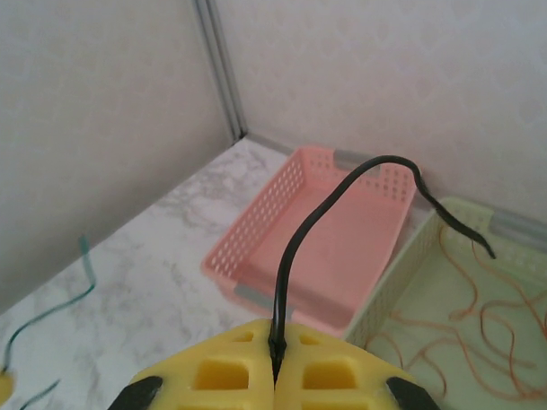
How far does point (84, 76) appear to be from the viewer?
22.80 inches

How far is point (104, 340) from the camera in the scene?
50.3 cm

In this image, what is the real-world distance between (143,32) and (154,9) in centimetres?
4.5

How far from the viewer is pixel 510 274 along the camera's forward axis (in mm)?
457

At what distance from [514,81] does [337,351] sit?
44.9cm

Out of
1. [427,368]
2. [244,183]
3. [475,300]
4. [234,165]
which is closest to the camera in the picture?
[427,368]

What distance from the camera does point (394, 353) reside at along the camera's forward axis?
417 millimetres

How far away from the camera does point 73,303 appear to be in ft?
1.837

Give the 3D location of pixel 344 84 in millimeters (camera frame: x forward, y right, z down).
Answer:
(569, 114, -194)

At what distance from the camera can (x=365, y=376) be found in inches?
2.53

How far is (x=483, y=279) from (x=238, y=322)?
332 millimetres

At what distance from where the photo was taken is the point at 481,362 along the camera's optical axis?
39.4 cm

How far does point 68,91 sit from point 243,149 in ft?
1.146

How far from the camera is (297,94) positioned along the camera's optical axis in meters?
0.663

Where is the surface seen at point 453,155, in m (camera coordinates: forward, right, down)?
(0.514, 0.262, -0.072)

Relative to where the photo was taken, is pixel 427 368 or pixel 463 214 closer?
pixel 427 368

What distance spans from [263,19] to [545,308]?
1.937 feet

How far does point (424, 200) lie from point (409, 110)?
5.93 inches

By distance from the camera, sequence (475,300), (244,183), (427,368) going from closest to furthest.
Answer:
1. (427,368)
2. (475,300)
3. (244,183)

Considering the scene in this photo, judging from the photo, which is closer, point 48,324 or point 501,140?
point 501,140

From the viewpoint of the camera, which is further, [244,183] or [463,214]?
[244,183]

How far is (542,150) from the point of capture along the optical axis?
0.424m

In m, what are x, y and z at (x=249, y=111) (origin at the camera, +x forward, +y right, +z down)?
(0.812, -0.056, -0.214)
